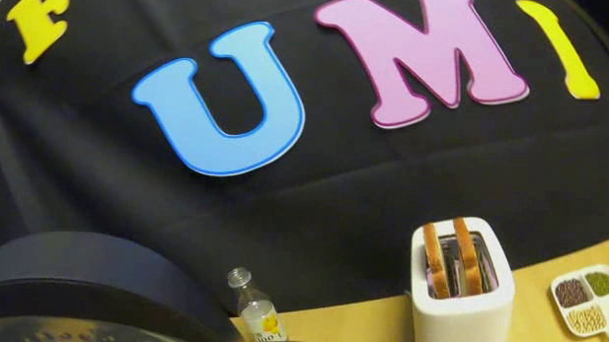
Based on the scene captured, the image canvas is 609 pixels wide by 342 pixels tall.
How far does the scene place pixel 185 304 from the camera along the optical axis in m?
0.13

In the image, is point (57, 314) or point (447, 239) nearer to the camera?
point (57, 314)

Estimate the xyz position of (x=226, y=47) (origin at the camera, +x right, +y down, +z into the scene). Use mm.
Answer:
(-129, -281, 573)

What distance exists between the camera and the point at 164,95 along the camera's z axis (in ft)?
1.90

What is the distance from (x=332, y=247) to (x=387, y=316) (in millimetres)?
200

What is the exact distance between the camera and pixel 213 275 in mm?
617

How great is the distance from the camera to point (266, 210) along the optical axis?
631 mm

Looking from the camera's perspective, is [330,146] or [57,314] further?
[330,146]

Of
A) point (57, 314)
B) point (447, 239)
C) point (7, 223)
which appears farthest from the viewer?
point (7, 223)

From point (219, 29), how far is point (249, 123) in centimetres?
23.7

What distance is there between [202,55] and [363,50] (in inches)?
11.97

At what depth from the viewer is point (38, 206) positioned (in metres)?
0.60

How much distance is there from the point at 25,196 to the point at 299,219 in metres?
0.70

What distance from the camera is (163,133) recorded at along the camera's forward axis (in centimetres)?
59.4

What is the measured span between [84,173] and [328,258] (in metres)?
0.57

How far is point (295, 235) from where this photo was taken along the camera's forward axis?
639 mm

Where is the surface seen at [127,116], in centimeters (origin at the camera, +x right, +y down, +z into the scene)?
(-34.7, -14.6, 58.1)

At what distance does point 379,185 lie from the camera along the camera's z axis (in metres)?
0.60

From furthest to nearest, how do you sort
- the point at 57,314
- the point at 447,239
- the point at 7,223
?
the point at 7,223, the point at 447,239, the point at 57,314

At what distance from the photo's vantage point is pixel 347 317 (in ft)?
1.75

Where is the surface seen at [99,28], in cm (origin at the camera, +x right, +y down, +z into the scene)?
(-39.7, -39.9, 53.6)

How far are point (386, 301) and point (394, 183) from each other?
0.24 metres
